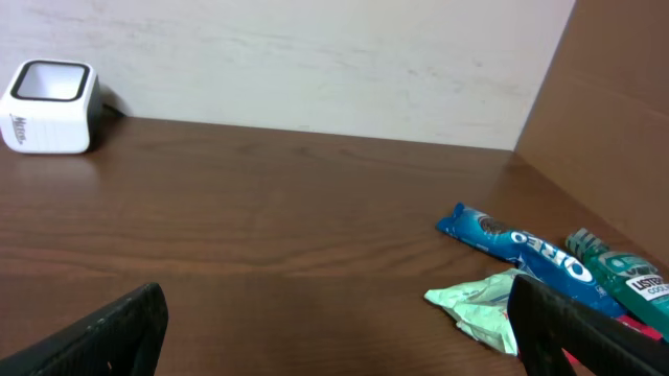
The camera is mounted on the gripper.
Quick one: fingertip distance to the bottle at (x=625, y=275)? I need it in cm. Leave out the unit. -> 41.2
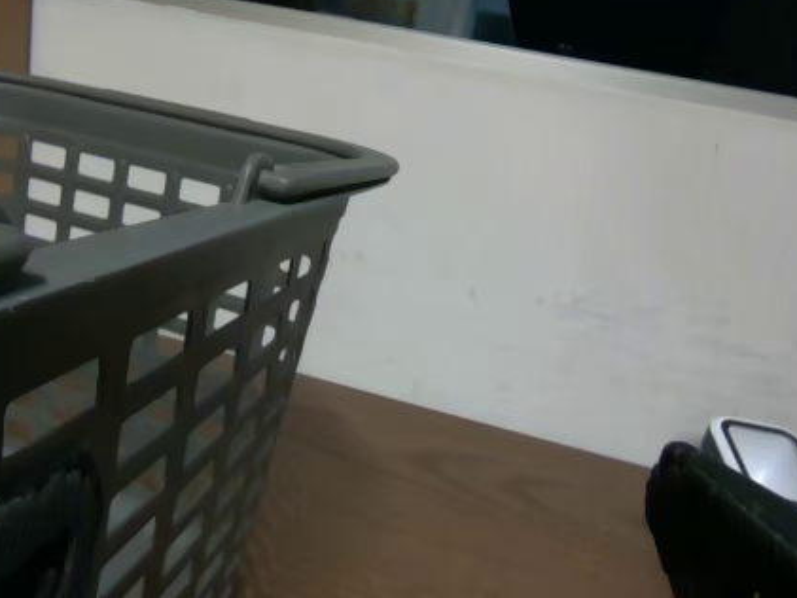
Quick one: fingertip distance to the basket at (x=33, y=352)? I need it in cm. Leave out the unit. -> 5.2
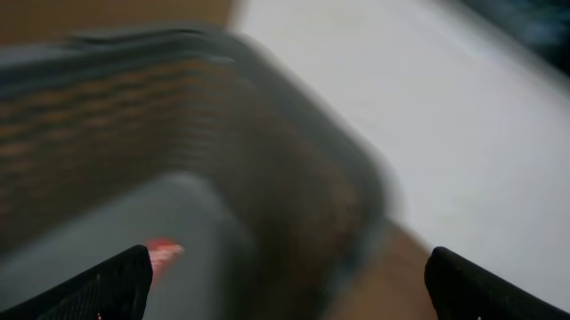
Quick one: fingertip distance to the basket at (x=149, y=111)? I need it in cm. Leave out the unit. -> 30.7
